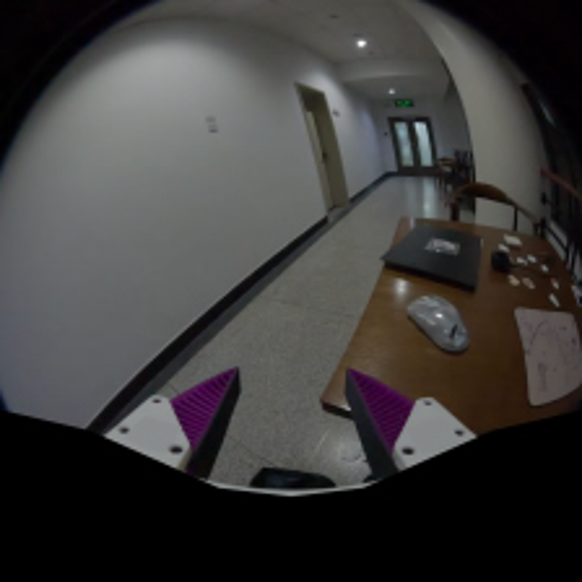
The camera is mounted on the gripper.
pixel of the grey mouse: (437, 320)
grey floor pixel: (261, 313)
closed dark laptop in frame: Yep
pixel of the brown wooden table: (406, 352)
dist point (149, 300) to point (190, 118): 1344 millimeters
